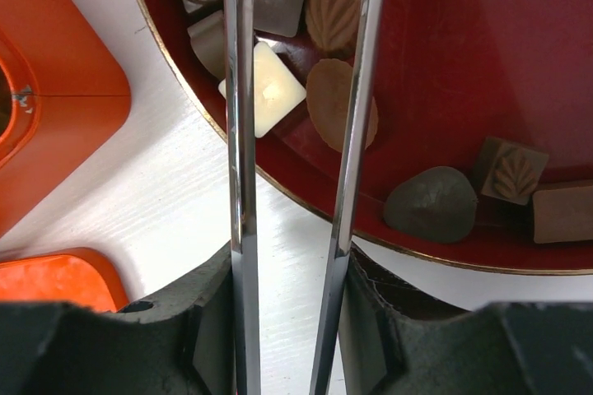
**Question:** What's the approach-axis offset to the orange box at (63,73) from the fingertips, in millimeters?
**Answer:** 42 mm.

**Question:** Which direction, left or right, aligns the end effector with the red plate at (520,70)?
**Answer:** Right.

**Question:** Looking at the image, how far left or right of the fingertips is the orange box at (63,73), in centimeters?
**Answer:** 8.7 cm left.

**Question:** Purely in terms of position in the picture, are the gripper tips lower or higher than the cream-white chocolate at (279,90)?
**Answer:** Lower.

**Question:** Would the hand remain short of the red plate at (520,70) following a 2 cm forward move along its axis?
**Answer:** Yes.

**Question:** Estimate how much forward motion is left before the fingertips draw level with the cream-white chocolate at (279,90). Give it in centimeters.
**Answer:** 3.9 cm.

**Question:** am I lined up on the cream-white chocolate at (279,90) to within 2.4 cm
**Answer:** No.

